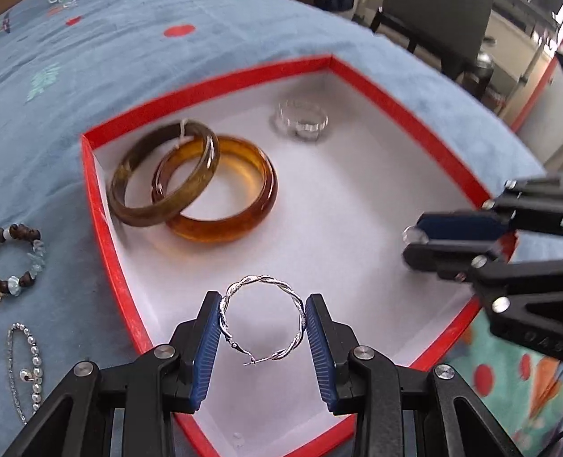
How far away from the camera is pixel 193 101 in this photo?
0.168 metres

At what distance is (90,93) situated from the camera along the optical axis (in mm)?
202

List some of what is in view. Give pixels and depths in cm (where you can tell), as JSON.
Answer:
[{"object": "beaded bracelet", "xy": [8, 265]}, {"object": "blue bedspread", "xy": [35, 104]}, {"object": "bead chain", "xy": [30, 367]}, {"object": "red box", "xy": [97, 211], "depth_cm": 11.5}, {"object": "amber bangle", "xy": [254, 207]}, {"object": "twisted silver hoop earring", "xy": [287, 292]}]

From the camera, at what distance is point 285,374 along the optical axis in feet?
0.396

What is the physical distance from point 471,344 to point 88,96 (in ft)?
1.239

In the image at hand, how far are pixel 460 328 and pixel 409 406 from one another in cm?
6.2

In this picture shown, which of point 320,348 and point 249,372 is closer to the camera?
point 320,348

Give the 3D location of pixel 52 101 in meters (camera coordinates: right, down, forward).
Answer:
(-0.243, -0.139, 0.195)

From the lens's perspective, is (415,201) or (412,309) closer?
(412,309)

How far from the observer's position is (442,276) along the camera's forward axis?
0.403 feet

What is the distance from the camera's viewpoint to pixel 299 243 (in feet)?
0.506

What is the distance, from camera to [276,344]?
126 mm

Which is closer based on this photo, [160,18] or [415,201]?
[415,201]

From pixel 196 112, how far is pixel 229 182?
60 mm

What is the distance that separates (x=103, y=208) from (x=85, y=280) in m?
0.041

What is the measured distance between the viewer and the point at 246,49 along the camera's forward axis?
25.0cm

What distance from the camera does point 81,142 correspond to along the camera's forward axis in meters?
0.128

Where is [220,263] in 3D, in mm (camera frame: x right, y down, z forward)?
(-32, 18, 143)
